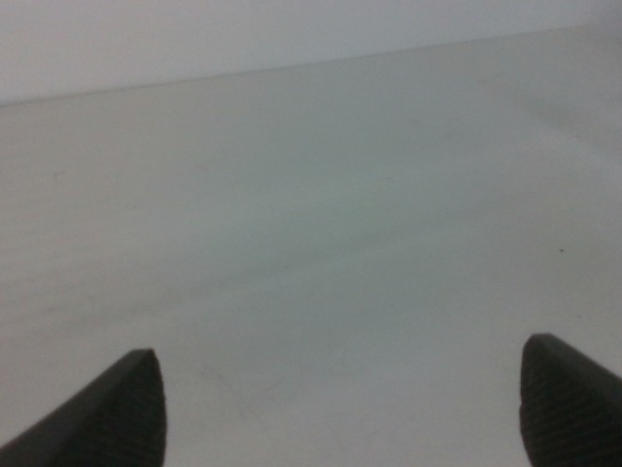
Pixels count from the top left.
Q: Of pixel (195, 167) and pixel (127, 389), which one is farther from the camera?
(a) pixel (195, 167) (b) pixel (127, 389)
A: (a)
Q: Estimate how far from the lens pixel (106, 305) is.
(a) 40.1 centimetres (b) 21.2 centimetres
A: (a)
Q: In this picture, how far from the camera is pixel (244, 66)?
(a) 121.9 centimetres (b) 63.8 centimetres (c) 33.4 centimetres (d) 17.5 centimetres
A: (b)
Q: Camera distance of pixel (68, 358)?
(a) 77.8 centimetres (b) 36.8 centimetres
A: (b)
Q: Find the distance between pixel (152, 178) and the camera.
(a) 90.8 centimetres (b) 50.5 centimetres (c) 28.1 centimetres
A: (b)
